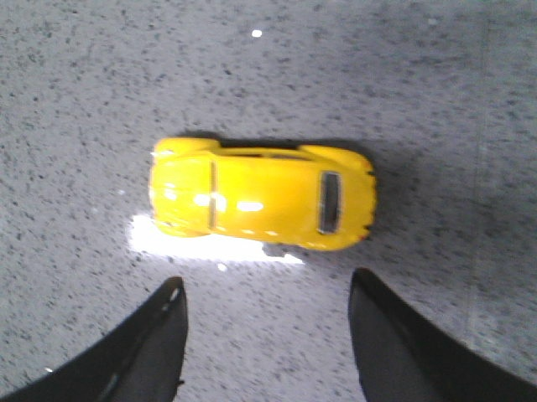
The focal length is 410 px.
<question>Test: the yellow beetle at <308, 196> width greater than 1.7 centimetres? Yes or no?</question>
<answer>Yes.</answer>
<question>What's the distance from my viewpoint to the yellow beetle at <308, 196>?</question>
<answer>170 millimetres.</answer>
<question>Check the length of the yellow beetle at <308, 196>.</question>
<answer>103 millimetres.</answer>
